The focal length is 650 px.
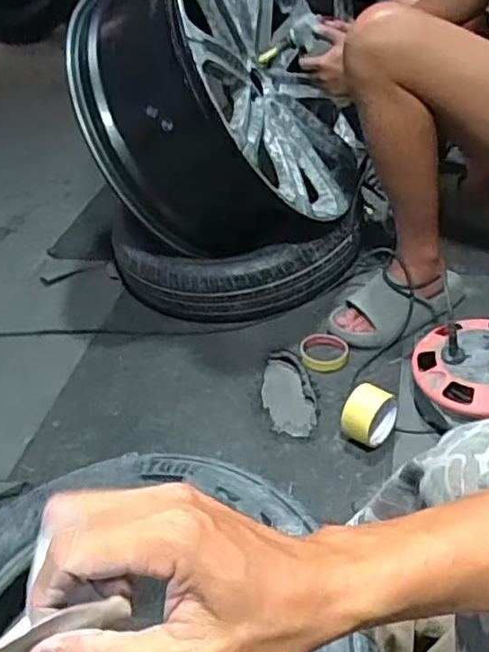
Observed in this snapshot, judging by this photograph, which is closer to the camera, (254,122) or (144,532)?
(144,532)

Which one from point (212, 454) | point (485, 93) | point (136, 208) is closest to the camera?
point (485, 93)

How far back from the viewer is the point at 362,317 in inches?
46.15

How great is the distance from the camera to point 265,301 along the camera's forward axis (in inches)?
48.86

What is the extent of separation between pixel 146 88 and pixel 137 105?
0.03 metres

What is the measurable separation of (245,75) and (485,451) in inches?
36.34

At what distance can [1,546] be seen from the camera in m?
0.79

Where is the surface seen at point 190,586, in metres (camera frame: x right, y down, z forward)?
(-0.023, 0.111, 0.278)

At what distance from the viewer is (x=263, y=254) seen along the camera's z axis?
1.22 m

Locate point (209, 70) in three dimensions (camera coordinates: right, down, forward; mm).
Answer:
(-54, -397, 997)

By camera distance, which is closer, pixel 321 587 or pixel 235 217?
pixel 321 587

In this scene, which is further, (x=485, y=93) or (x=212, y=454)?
(x=212, y=454)

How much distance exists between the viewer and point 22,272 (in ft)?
5.23

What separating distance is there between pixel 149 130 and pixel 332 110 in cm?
45.0

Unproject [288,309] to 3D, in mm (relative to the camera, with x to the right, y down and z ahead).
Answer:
(85, -32, 1257)

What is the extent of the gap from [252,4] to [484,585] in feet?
3.84

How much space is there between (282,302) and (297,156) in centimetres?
27.5

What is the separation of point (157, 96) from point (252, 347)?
0.47 metres

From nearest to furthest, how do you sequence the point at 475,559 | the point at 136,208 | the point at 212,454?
the point at 475,559
the point at 212,454
the point at 136,208

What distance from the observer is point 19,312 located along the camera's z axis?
1.47m

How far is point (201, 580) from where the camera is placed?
276 millimetres

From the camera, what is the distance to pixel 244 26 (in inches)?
46.12

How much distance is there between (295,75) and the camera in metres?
1.29
